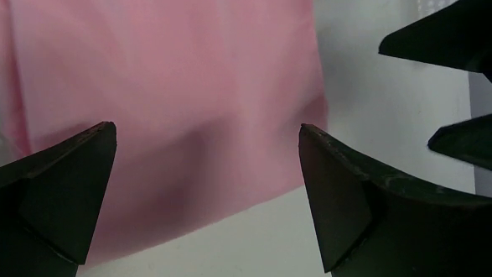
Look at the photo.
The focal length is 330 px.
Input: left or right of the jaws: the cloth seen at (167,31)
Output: left
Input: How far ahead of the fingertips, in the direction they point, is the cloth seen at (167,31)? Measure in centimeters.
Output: 8.9
